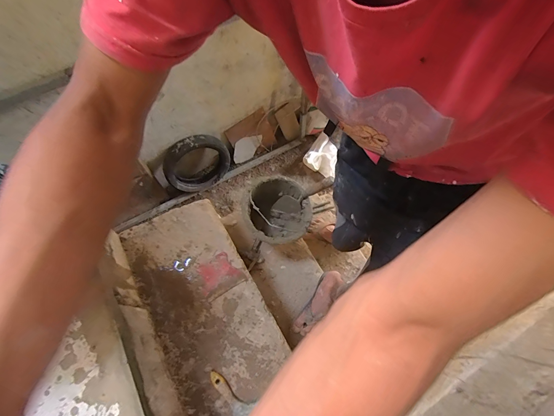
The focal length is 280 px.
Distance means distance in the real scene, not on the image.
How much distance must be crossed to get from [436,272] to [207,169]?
2288 mm

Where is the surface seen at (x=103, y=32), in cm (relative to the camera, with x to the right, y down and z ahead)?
(-13.2, -13.4, 21.6)

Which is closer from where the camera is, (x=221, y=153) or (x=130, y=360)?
(x=130, y=360)

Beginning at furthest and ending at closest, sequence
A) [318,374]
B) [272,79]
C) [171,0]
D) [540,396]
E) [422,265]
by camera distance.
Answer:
[272,79] > [540,396] > [318,374] > [171,0] > [422,265]

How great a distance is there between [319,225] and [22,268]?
4.203 feet

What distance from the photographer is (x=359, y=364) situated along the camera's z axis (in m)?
0.214

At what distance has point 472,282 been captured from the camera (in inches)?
6.36

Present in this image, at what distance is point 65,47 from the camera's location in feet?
3.628

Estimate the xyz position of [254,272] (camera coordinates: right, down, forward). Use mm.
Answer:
(-84, 246, 1074)

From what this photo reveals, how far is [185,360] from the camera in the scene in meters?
0.737

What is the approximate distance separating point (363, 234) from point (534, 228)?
55.4cm

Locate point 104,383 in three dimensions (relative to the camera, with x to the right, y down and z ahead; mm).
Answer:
(-314, 320, 518)

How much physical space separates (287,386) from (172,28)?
1.018 ft

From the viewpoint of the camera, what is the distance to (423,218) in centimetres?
51.0

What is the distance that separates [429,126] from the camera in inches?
9.88

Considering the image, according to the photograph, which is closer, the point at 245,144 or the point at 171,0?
the point at 171,0

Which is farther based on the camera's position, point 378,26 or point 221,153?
point 221,153

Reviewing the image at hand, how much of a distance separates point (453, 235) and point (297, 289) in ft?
3.005

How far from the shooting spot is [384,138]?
329 mm

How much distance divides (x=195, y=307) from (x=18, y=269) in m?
0.651

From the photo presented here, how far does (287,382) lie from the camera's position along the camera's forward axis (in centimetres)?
25.1

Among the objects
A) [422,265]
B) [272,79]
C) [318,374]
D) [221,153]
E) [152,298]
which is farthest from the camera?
[221,153]

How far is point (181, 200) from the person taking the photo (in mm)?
2217
